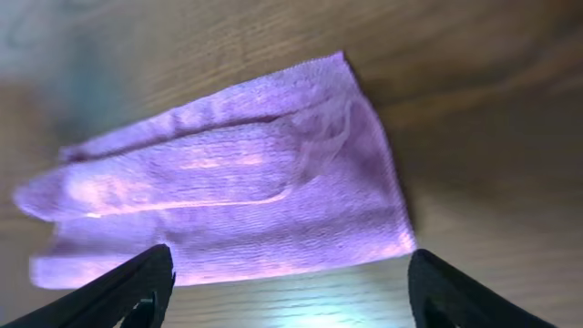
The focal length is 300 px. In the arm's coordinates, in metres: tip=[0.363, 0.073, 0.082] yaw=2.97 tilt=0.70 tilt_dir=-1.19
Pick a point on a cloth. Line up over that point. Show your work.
Cloth: at (248, 179)
Going straight down, the gripper lands at: (346, 244)
Gap right in the picture ~ -0.063 m
Gap up in the picture ~ 0.038 m
Picture right, in the arm's axes = (cos(yaw), sin(yaw)) = (cos(2.97), sin(2.97)) = (-0.985, 0.171)
Picture up, in the arm's axes = (-sin(yaw), cos(yaw)) = (-0.171, -0.985)
Move = gap right * picture right + gap up * picture up = -0.063 * (-0.985, 0.171) + 0.038 * (-0.171, -0.985) = (0.056, -0.048) m
New position = tip + move = (0.363, 0.073) + (0.056, -0.048) = (0.419, 0.025) m
Length of the move = sqrt(0.056**2 + (-0.048)**2) = 0.074 m
Lined up before moving (within 0.02 m)? 0.074 >= 0.02, so no
